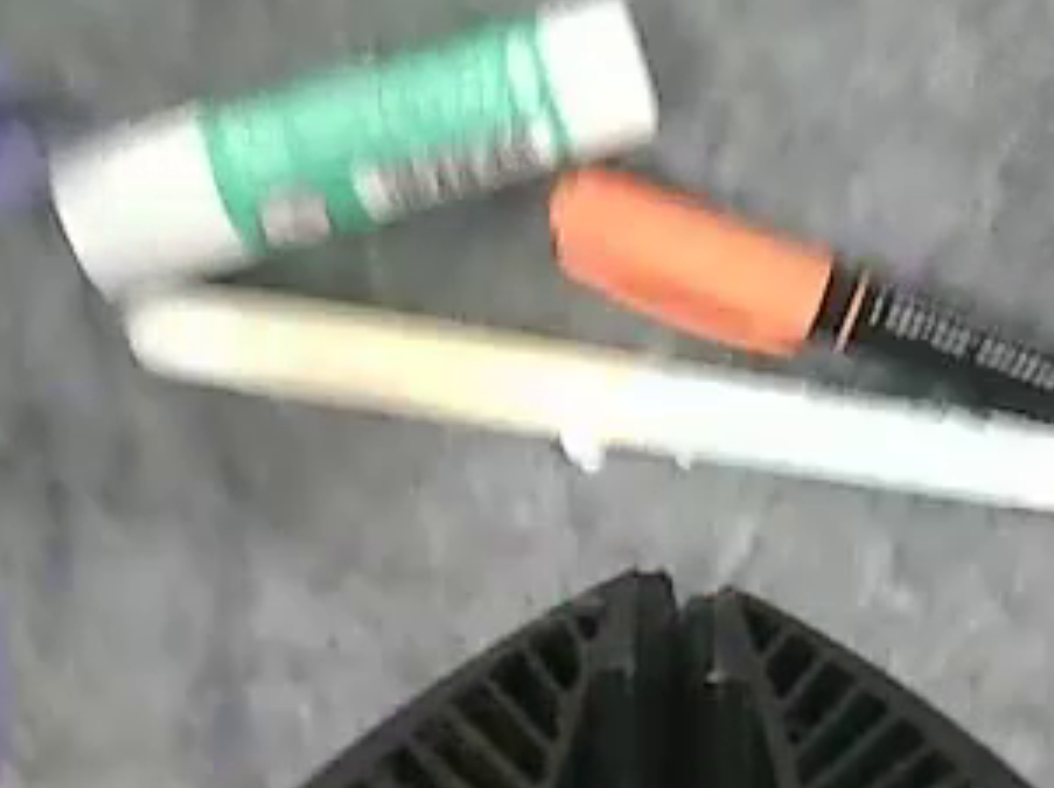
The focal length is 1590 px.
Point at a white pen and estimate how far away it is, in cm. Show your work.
Position in the image: (639, 408)
Opposite edges: (614, 450), (631, 350)
Span in pixels = sqrt((631 - 614)^2 + (450 - 350)^2) = 101 px
Real span ≈ 1.5 cm
Distance from the camera = focal length * real span / span in pixels = 1590 * 1.5 / 101 = 23.6 cm
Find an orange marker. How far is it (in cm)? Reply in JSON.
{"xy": [1003, 365], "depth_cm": 23.6}
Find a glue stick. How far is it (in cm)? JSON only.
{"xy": [358, 141], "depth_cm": 21.9}
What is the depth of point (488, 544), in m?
0.238
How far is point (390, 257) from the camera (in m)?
0.237
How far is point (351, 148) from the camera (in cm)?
21.9
